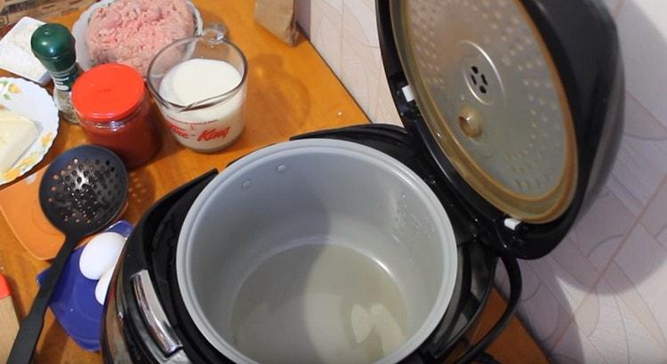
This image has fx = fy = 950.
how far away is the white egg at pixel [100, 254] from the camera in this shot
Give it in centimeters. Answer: 94.6 centimeters
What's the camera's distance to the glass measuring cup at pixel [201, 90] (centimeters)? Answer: 104.8 centimeters
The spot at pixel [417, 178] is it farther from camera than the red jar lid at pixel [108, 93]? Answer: no
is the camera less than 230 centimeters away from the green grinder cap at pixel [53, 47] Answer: yes
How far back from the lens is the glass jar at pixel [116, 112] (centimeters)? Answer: 97.7 centimeters
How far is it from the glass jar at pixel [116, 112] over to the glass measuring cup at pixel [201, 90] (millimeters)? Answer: 108 millimeters
